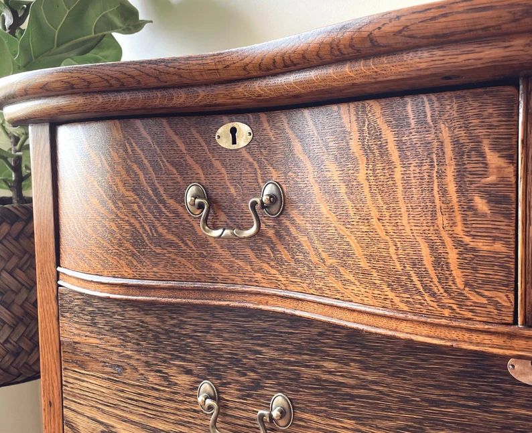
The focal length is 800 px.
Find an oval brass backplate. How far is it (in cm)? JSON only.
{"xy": [234, 135], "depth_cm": 82.5}
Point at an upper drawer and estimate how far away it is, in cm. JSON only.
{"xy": [338, 194], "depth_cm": 75.1}
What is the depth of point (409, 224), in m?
0.71
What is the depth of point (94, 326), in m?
0.95
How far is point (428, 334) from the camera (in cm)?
70.8
